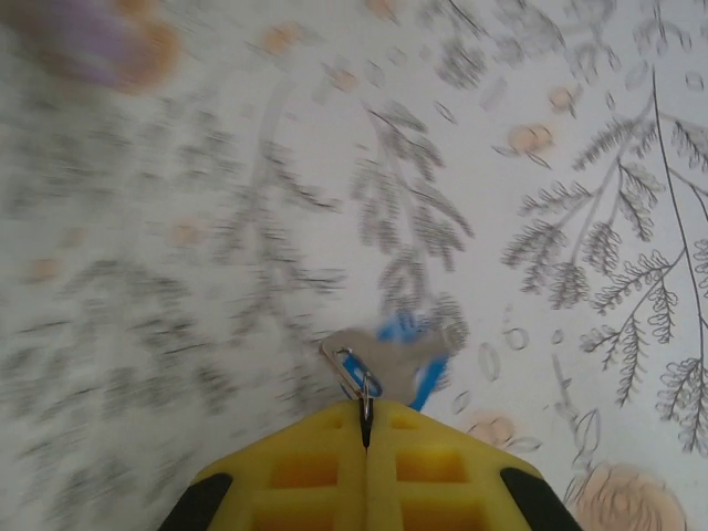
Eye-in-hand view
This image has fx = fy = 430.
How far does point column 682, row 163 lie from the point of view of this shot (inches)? Roughly 5.4 in
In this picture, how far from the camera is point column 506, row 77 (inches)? Roughly 6.2 in
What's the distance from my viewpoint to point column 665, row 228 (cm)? Roughly 13.2 cm
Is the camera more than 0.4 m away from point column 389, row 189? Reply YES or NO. NO
